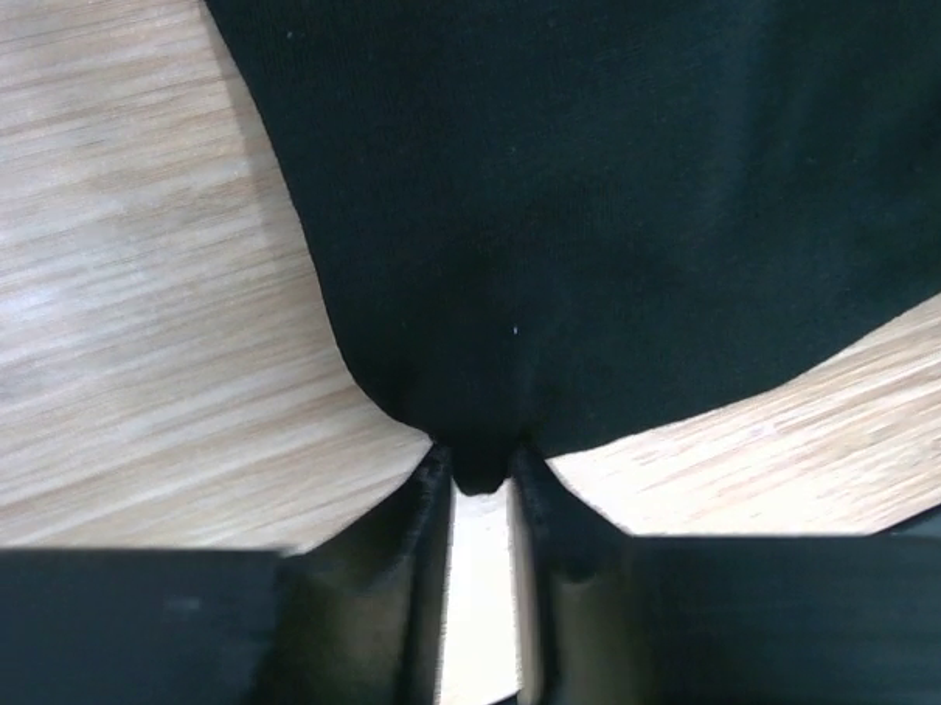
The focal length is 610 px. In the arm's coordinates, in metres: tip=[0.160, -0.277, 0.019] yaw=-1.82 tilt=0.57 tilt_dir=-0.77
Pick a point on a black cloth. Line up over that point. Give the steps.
Black cloth: pixel (595, 221)
Spot straight below the gripper: (480, 444)
Error right in the picture ~ 0.028 m
Error up in the picture ~ 0.053 m
Picture right, in the arm's axes = (cos(yaw), sin(yaw)) = (cos(-1.82), sin(-1.82)) = (-0.247, -0.969)
Picture up, in the arm's axes = (-sin(yaw), cos(yaw)) = (0.969, -0.247)
Move = error right * picture right + error up * picture up = 0.028 * (-0.247, -0.969) + 0.053 * (0.969, -0.247) = (0.044, -0.040) m
Target = tip + move = (0.160, -0.277) + (0.044, -0.040) = (0.204, -0.317) m
Distance to move = sqrt(0.044**2 + (-0.040)**2) = 0.059 m
Lined up already (within 0.02 m)? 0.059 >= 0.02, so no
